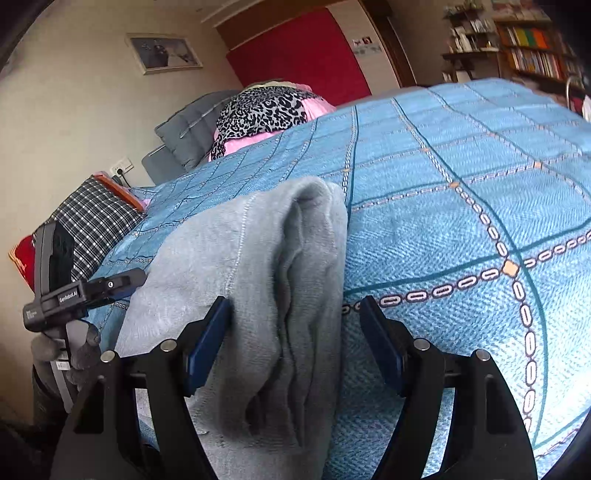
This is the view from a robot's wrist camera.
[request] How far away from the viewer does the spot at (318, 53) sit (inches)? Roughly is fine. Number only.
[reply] 99
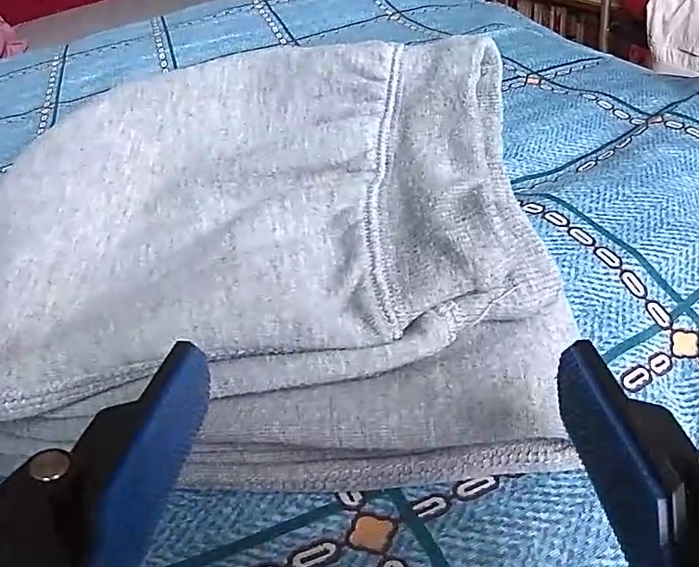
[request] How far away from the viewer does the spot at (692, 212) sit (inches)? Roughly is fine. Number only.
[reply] 8
